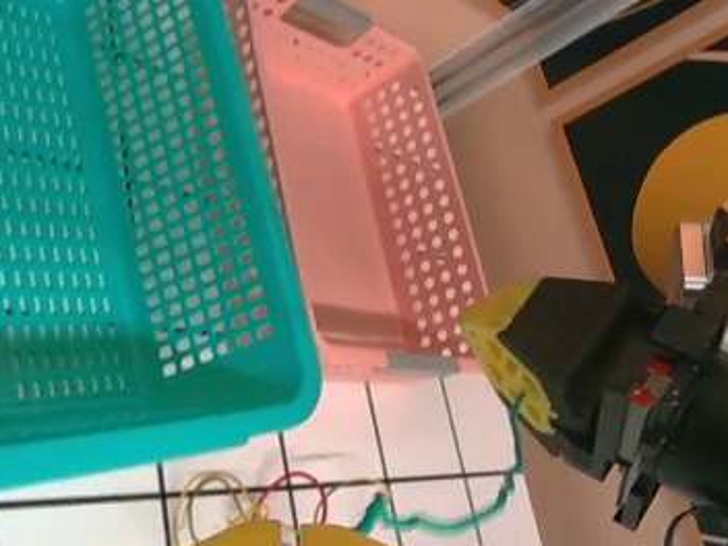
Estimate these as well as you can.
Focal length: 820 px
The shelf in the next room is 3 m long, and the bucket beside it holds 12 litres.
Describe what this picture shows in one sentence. A teal plastic basket and a pink one sit on a white tiled surface with dark grid lines, while a black gripper with yellow fingertips is near a green string and some thin coloured loops.
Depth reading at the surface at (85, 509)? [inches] 16.1 in
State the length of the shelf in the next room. 3 m
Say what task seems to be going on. Handling a green string
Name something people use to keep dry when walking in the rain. An umbrella
